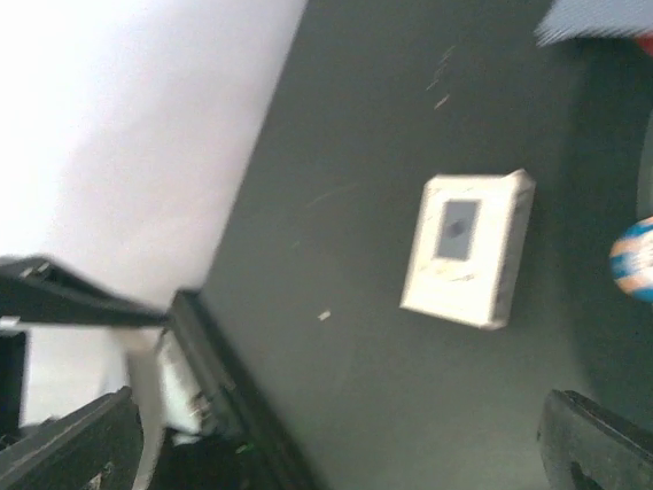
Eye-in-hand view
closer one (point (x=311, y=417), point (x=188, y=294))	Point (x=311, y=417)
direct distance point (x=588, y=362)–point (x=311, y=417)	24 cm
farthest of point (x=621, y=446) and point (x=407, y=105)	Point (x=407, y=105)
